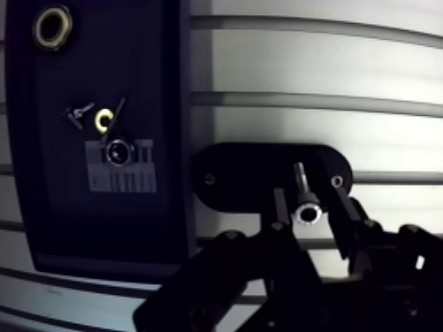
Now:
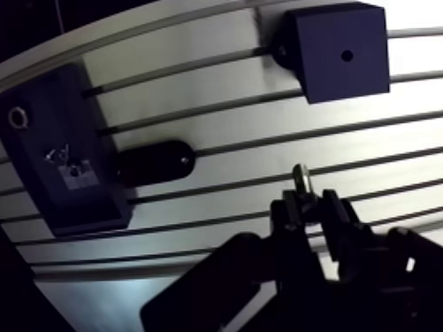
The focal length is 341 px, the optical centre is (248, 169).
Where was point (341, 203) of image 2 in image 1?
on the gripper
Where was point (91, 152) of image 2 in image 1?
[180, 114]
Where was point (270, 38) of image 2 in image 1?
out of view
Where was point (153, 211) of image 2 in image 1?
hidden
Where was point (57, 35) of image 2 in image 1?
out of view
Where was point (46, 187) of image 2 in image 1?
[48, 175]
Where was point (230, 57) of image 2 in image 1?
[429, 43]
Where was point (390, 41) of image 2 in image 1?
out of view
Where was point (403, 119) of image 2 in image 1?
out of view
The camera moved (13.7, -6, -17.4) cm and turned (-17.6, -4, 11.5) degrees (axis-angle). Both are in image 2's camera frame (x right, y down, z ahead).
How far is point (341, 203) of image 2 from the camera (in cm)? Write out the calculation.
In image 1: it moves with the camera, so can't triangulate
Depth by eye ≈ 16.0 cm
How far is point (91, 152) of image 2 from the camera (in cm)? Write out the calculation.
In image 1: (180, 114)
Lens distortion: too large to triangulate
Depth by eye ≈ 34.5 cm
